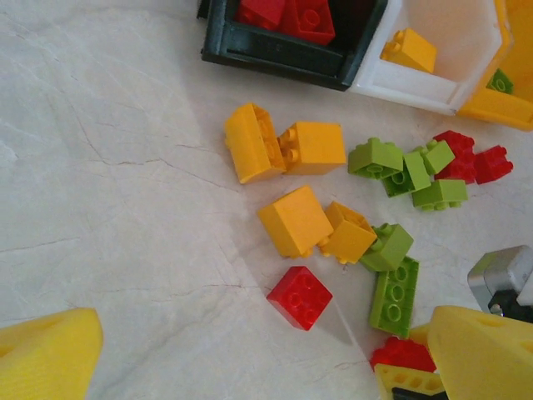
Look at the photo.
- Would the test x > width / 2 evaluate to true for the green lego at (376,160)?
- yes
- Treating the picture as a map oriented with north at the top, which is further south: the red lego at (298,296) or the green lego at (376,160)?
- the red lego
- Which way would a fan aimed from the green lego at (376,160) at the yellow lego at (295,221) push the air, left or right as seen by the camera?
- left
